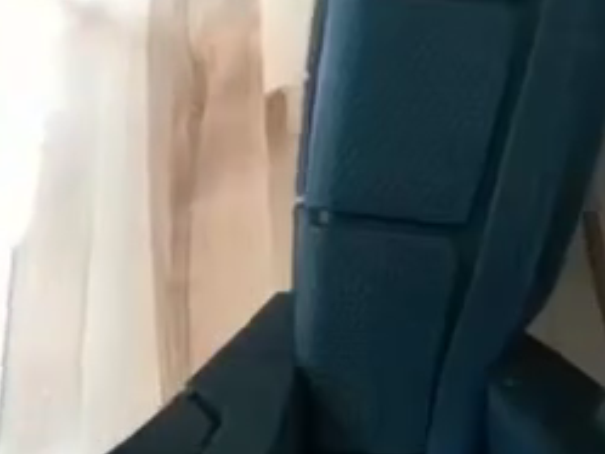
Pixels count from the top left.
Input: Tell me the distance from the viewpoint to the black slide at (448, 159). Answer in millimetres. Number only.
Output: 75
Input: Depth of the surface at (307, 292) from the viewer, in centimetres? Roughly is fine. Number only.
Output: 8
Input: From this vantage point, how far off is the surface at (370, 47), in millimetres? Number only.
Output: 74
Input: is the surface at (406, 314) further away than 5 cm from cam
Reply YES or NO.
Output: YES.
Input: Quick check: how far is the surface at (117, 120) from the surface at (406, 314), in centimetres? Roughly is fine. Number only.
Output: 23
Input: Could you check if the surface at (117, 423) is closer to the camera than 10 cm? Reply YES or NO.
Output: NO.
